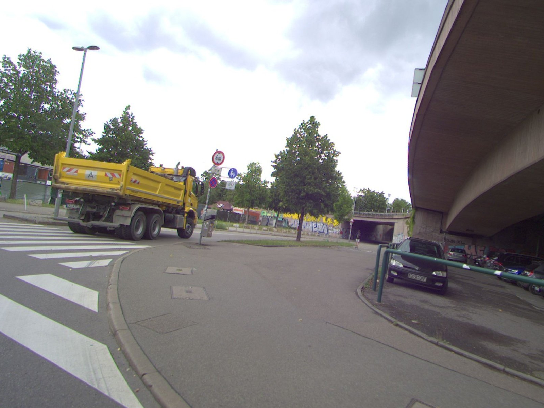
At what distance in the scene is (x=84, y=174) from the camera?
11.6 m

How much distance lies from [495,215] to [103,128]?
3419 cm

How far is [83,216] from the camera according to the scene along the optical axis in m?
12.5

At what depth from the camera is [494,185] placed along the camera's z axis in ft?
50.5

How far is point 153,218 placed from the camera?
1382 centimetres

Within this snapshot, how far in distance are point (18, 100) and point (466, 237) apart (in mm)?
43700

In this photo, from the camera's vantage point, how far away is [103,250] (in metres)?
9.20

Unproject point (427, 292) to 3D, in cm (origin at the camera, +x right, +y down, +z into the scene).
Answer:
(430, 235, 896)

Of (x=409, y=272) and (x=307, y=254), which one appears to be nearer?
(x=409, y=272)

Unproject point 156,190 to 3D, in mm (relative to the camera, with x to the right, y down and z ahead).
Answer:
(-4587, -521, 13802)

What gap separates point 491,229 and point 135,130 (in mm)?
35320

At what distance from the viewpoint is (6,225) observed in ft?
41.1

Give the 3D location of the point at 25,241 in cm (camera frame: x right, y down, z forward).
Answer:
(-647, 96, 927)

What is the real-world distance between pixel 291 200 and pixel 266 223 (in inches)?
1766

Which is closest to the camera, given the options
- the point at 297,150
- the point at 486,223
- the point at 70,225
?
the point at 70,225

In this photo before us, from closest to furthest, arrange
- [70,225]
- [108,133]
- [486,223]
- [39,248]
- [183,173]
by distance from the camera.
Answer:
[39,248]
[70,225]
[183,173]
[486,223]
[108,133]

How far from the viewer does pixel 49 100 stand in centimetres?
2693

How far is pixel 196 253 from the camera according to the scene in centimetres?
1053

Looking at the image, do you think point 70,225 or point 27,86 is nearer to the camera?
point 70,225

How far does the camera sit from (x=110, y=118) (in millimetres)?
33861

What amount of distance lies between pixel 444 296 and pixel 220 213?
47358 mm

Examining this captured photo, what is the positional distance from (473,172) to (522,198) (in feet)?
15.1

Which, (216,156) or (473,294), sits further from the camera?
(216,156)
